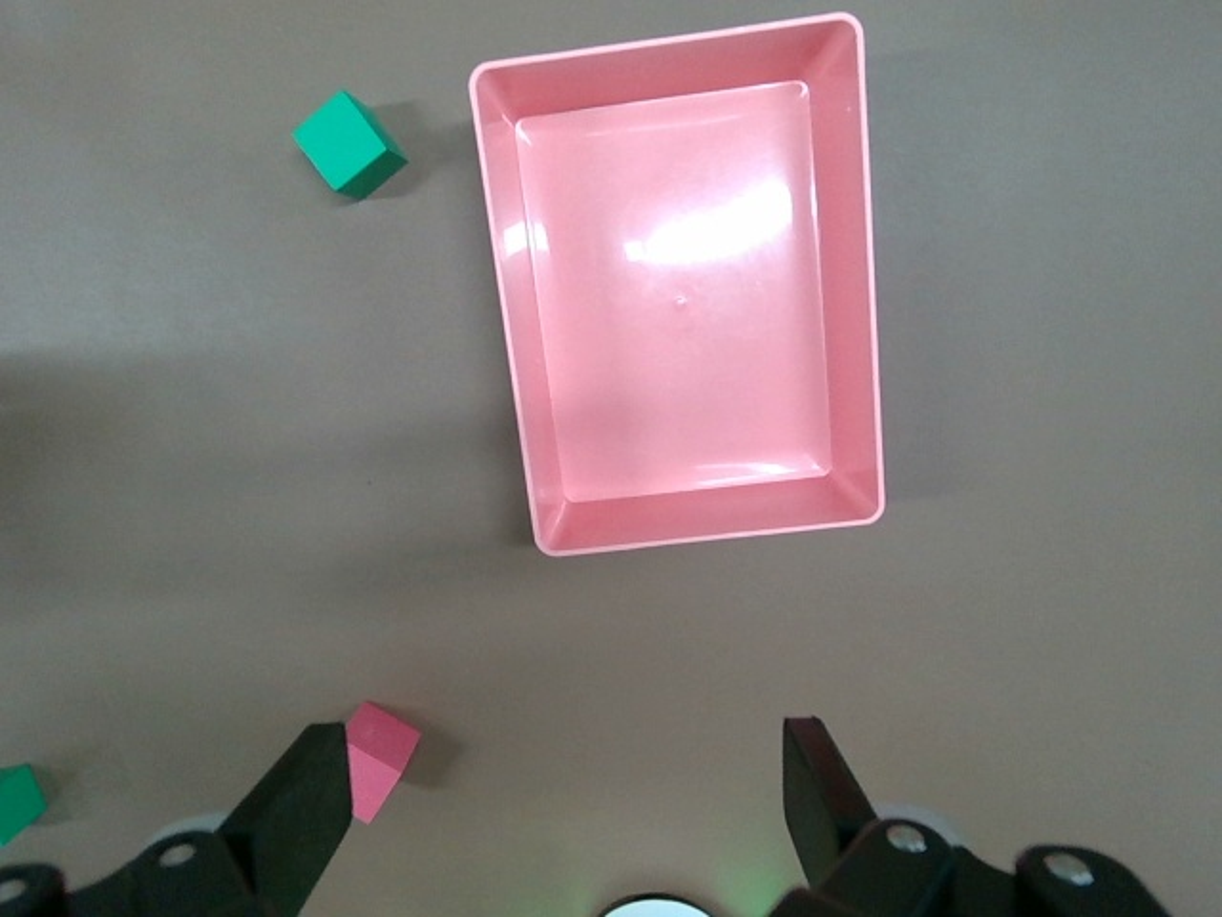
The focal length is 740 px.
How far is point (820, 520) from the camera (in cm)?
51.8
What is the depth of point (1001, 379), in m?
0.576
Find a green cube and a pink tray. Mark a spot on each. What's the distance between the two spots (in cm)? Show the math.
Green cube: at (340, 138), depth ≈ 51.0 cm
Pink tray: at (676, 182), depth ≈ 55.3 cm
Offset in the image plane ≈ 23.7 cm
Depth offset = 55.3 - 51.0 = 4.3 cm
Straight-line distance = √(offset in the image plane² + depth offset²) = √(23.7² + 4.3²) = 24.1 cm
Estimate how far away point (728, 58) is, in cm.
48.1
